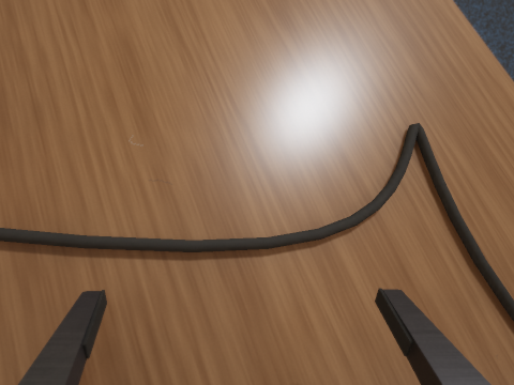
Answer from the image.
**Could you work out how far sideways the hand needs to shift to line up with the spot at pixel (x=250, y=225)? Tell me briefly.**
From here, 0.3 inches to the right.

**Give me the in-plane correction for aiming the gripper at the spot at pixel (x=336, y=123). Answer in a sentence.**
Move 2.1 inches to the right and 1.1 inches up to align with the spot at pixel (x=336, y=123).

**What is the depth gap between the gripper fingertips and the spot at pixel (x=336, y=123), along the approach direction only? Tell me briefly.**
Estimated 3.4 inches.

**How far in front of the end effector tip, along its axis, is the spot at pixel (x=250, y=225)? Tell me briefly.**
That'd be 1.6 inches.

